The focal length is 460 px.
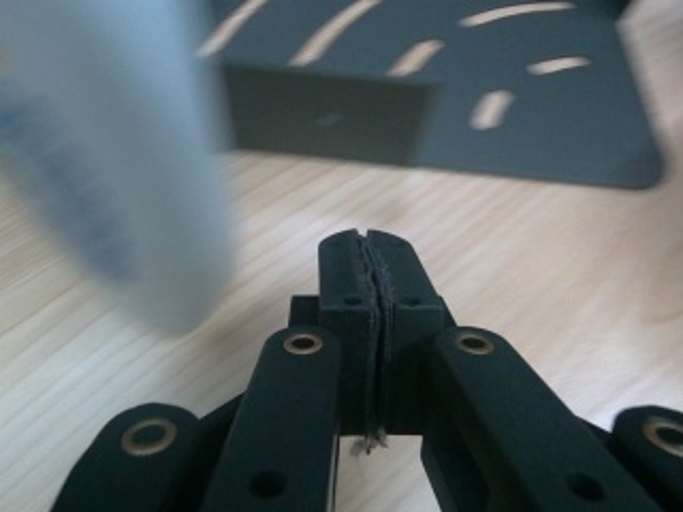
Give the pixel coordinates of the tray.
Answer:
[549, 118]

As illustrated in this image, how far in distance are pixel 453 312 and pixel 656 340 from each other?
0.208 feet

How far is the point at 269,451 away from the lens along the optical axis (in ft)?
0.173

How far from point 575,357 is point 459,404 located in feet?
0.317

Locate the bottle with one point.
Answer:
[80,161]

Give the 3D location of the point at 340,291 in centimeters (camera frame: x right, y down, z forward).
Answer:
(0.0, 0.6, 8.5)

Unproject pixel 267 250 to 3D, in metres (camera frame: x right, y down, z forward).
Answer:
(-0.025, -0.002, 0.153)

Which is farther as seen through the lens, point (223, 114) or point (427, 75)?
point (427, 75)

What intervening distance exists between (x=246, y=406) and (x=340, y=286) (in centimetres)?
3.2

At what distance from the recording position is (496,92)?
0.195 metres

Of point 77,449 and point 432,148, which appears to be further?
point 432,148

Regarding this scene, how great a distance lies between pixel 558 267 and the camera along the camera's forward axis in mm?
158

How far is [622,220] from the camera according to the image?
17.0cm

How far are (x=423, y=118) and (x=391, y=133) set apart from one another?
12mm

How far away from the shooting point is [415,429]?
0.275 ft

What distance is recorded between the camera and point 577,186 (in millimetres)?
175

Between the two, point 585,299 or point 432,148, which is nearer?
point 585,299

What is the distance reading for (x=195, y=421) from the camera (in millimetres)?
59

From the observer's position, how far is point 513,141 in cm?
18.2
